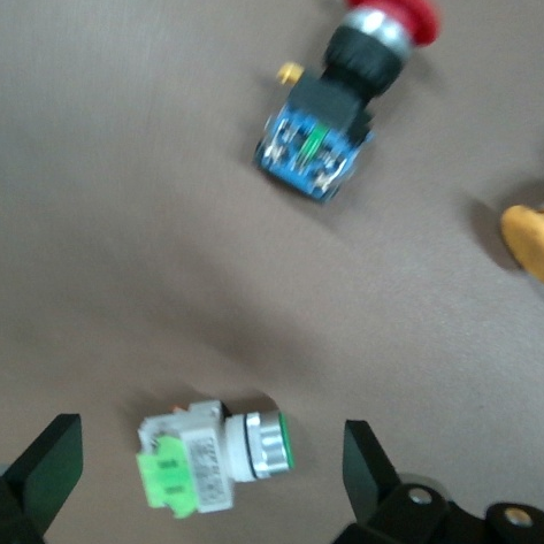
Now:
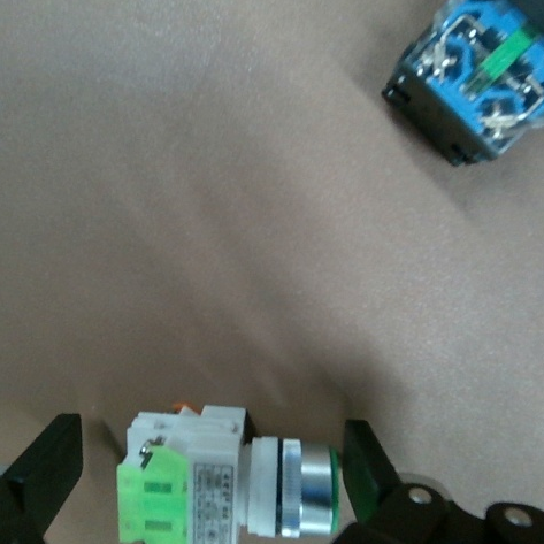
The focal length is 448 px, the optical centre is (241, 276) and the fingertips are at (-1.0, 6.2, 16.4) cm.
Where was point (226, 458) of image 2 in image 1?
[208, 433]
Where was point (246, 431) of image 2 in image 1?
[222, 415]
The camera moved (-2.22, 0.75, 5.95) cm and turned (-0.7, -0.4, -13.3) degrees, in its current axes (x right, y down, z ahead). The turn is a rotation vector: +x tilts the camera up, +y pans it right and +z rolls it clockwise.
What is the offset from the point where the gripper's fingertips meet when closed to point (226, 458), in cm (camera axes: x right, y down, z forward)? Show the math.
Match in image 1: (208, 433)
Lens distortion: small
With the camera's turn undone = (208, 433) rotated by (0.7, 0.4, 13.3) degrees = (177, 415)
Shift in x = 177 − 226 = -49 px
Pixels from centre = 177 − 241 = -64 px
Depth = (focal length × move right − pixels from centre × move ahead) ÷ shift = (448 × (-2.22) − (-64) × 5.95) ÷ (-49) = (-994.56 − (-380.8)) ÷ (-49) = -613.76 ÷ (-49) = 12.5 cm
Right of the camera = (x − centre x) × depth ÷ focal length = (226 − 241) × 12.5 ÷ 448 = -0.4 cm
Down from the camera = (y − centre y) × depth ÷ focal length = (458 − 276) × 12.5 ÷ 448 = 5.1 cm
From the fingertips = (right, down, depth) − fingertips = (-0.4, 5.1, 12.5) − (-1.0, 6.2, 16.4) = (0.6, -1.1, -3.9) cm
Between the fingers? maybe
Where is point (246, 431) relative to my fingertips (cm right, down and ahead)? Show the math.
Match in image 1: (222, 415)
Lens distortion: small
With the camera's turn undone = (222, 415) rotated by (0.7, 0.4, 13.3) degrees = (194, 401)
Shift in x = 194 − 246 = -52 px
Pixels from centre = 194 − 241 = -47 px
Depth = (focal length × move right − pixels from centre × move ahead) ÷ shift = (448 × (-2.22) − (-47) × 5.95) ÷ (-52) = (-994.56 − (-279.65)) ÷ (-52) = -714.91 ÷ (-52) = 13.7 cm
Right of the camera = (x − centre x) × depth ÷ focal length = (246 − 241) × 13.7 ÷ 448 = 0.2 cm
Down from the camera = (y − centre y) × depth ÷ focal length = (431 − 276) × 13.7 ÷ 448 = 4.7 cm
From the fingertips = (right, down, depth) − fingertips = (0.2, 4.7, 13.7) − (-1.0, 6.2, 16.4) = (1.2, -1.5, -2.7) cm
Between the fingers? maybe
